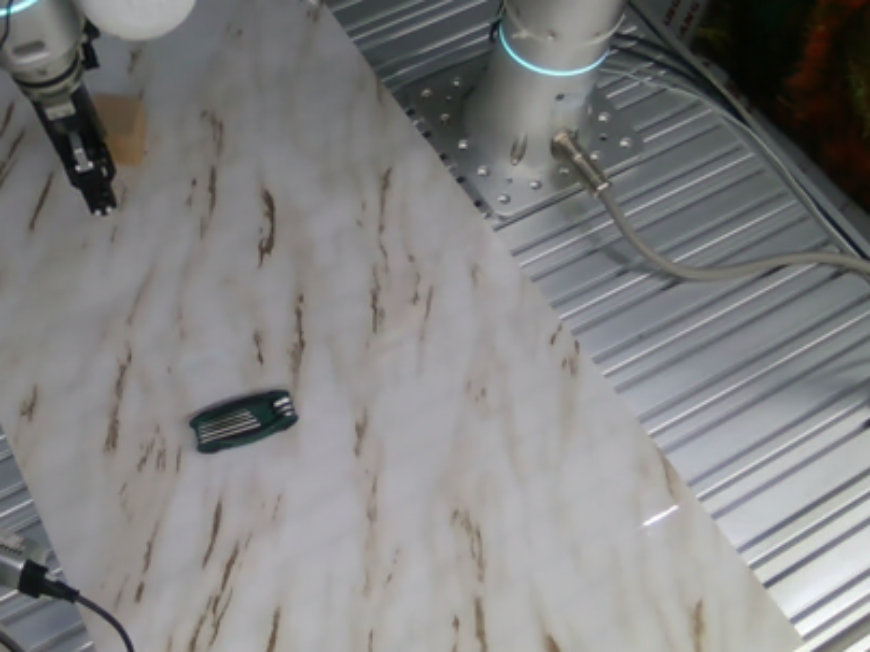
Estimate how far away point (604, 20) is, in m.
1.029
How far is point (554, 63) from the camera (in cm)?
107.6
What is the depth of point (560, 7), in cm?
100.9
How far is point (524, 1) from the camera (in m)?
1.037
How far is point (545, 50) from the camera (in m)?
1.063
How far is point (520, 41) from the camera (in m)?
1.077
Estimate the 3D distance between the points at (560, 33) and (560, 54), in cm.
3.2
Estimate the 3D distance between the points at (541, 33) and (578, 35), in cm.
3.8
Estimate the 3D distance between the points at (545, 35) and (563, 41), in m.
0.019
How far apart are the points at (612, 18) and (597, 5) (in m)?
0.043
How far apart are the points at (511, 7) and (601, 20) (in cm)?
9.7
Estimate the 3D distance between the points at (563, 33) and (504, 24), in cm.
7.9
